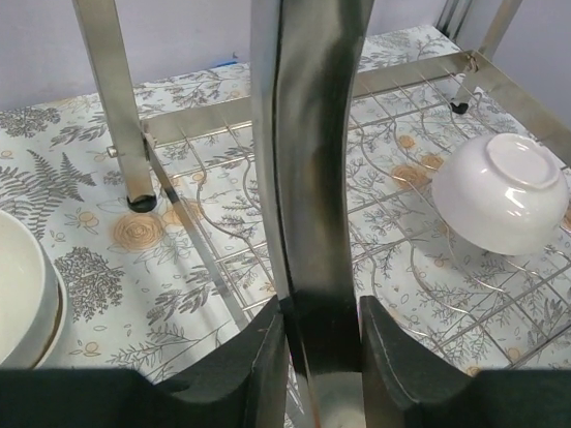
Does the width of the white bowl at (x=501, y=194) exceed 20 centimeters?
No

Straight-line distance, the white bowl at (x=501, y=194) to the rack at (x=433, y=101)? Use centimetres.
About 25.6 centimeters

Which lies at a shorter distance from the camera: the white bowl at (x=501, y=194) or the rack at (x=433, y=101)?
The white bowl

